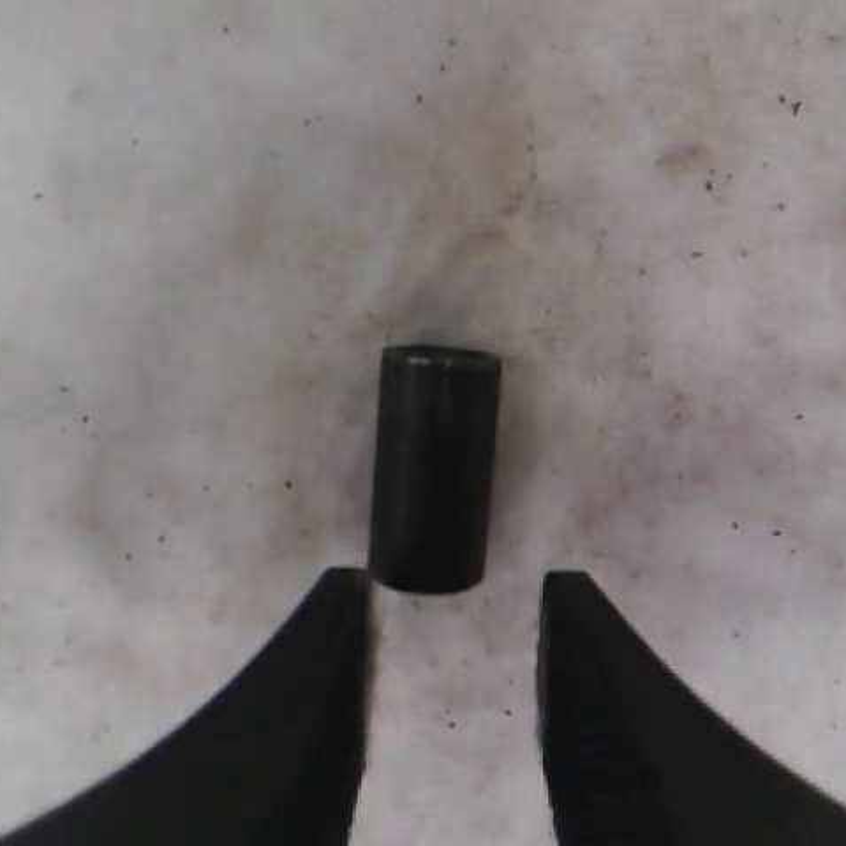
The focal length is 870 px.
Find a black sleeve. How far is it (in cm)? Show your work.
Position in the image: (436, 466)
Edge pixels: (426, 594), (442, 346)
Size in pixels = sqrt((442 - 426)^2 + (594 - 346)^2) = 249 px
Real size: about 3.6 cm
Distance from the camera = focal length * real size / size in pixels = 870 * 3.6 / 249 = 12.6 cm
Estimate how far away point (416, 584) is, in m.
0.12
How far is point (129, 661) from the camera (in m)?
0.14
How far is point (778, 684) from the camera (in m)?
0.15
